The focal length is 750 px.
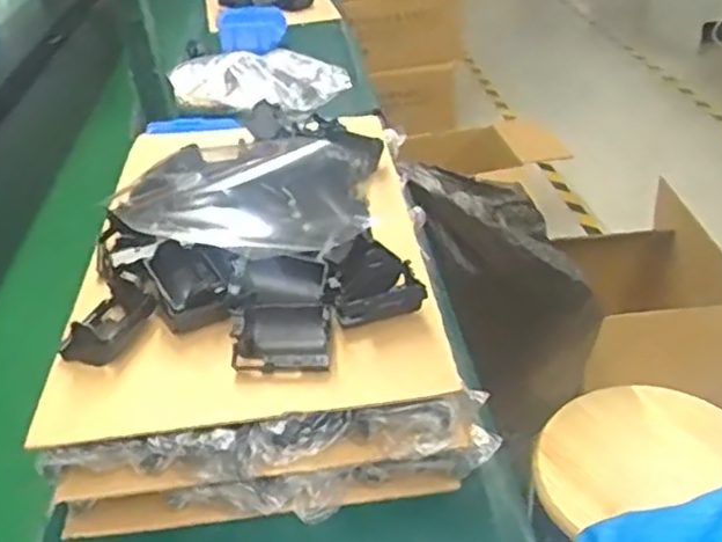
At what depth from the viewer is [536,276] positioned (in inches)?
36.44

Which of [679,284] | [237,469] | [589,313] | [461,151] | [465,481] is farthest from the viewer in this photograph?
[461,151]

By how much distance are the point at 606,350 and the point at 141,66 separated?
32.04 inches

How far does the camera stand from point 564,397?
3.483ft

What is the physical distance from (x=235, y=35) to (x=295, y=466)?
1081 mm

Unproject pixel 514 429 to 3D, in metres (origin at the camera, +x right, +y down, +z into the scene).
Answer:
(0.220, 0.227, 1.068)

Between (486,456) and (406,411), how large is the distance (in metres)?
0.093

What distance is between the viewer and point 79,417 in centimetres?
54.7

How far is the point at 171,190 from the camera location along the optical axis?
65.3 centimetres

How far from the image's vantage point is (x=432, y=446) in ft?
1.779

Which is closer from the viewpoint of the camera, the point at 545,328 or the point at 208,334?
the point at 208,334

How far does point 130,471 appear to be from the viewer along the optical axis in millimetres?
535

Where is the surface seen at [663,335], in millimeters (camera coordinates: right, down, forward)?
(484, 103, 1179)

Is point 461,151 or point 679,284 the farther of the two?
point 461,151

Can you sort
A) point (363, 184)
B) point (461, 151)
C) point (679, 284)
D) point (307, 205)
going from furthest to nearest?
point (461, 151) > point (679, 284) > point (363, 184) > point (307, 205)

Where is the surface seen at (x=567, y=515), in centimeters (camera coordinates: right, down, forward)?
(24.7, 29.3, 88.7)

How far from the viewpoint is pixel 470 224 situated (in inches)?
36.39

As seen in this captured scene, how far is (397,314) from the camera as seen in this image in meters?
0.579

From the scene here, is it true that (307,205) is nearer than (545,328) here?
Yes

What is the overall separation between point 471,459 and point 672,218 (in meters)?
1.105

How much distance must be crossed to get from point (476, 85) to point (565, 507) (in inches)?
84.54

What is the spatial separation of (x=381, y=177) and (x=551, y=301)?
0.308 metres

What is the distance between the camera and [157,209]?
2.101 feet
